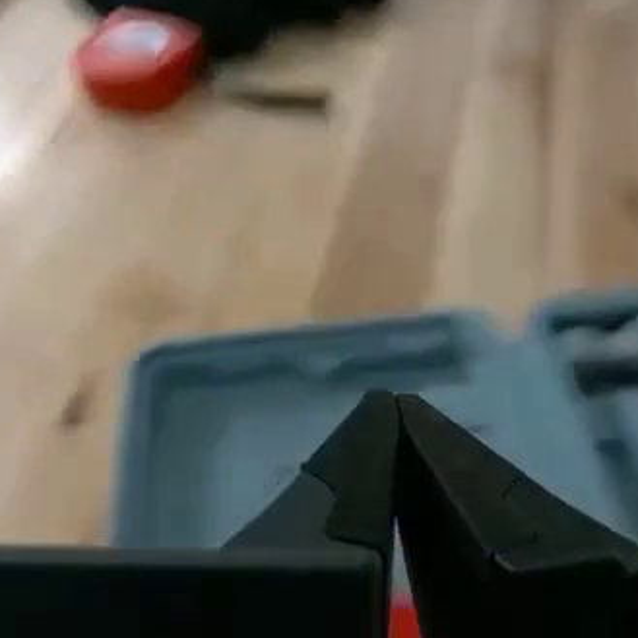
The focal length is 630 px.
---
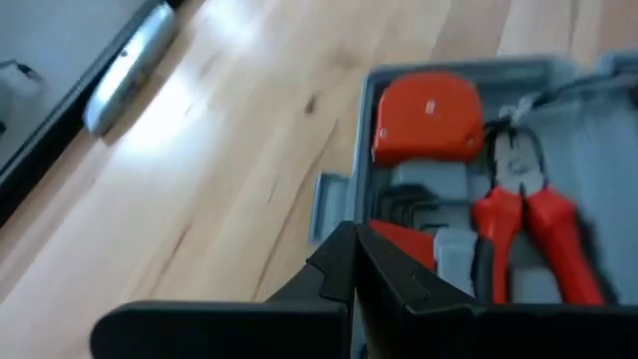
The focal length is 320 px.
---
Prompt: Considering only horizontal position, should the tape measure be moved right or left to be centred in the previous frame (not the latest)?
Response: right

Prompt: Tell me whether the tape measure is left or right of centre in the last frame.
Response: right

